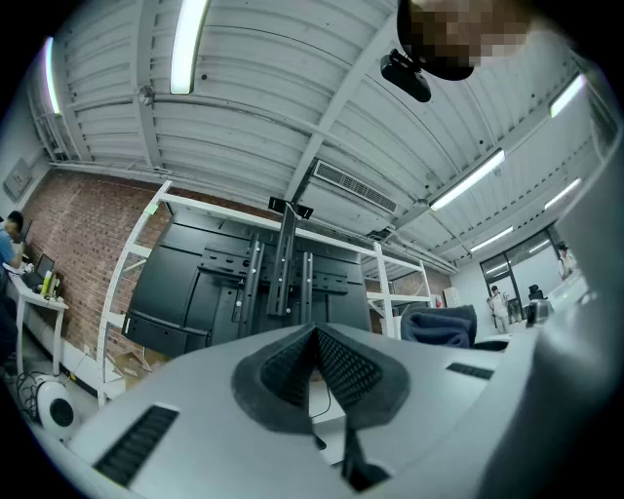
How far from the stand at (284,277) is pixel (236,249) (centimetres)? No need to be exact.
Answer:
23 cm
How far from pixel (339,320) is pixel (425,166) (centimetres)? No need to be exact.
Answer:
206 cm
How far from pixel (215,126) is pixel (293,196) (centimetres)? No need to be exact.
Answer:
130 cm
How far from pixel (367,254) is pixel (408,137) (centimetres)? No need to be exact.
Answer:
139 cm
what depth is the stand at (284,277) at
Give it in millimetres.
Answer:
592 mm
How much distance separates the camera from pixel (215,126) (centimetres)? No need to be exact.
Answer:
118 cm
